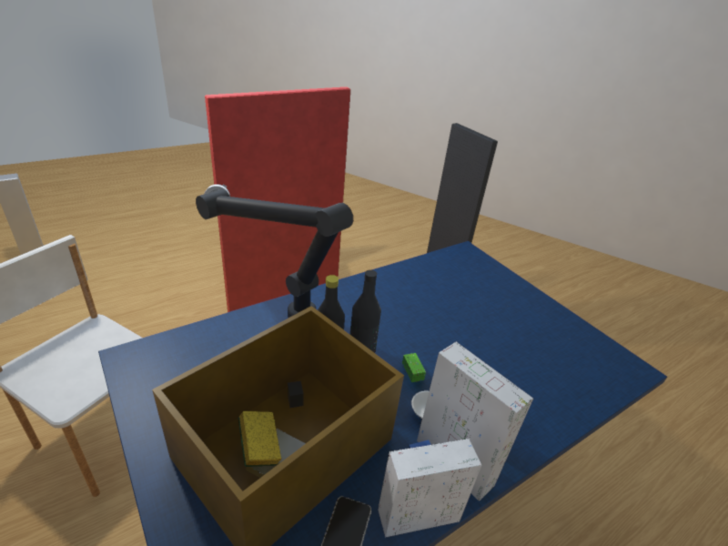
Check whether the distance from the camera to the bottle at (367,314) is below 200 centimeters. Answer yes or no.
Answer:
Yes
distance from the spot at (463,425) to the box at (427,486)? [cm]
Answer:
~16.3 centimeters
I'd like the distance from the camera to the box at (427,486). [cm]
Answer:
~82.9 centimeters
As seen in the photo, which lies farther from the camera: the spot at (58,243) or the sponge at (258,439)?
Answer:
The spot at (58,243)
For this image, determine the depth of the spot at (258,363). [cm]
Answer:
~106.5 centimeters
how far away is the sponge at (258,439) from the bottle at (367,314)
[cm]
Answer:
~38.6 centimeters
The spot at (408,440) is it farther from camera than the spot at (463,425)? Answer yes or no.
Answer:
Yes
Is the spot at (257,500) less than 30 centimeters from the camera? Answer yes or no.
Answer:
No
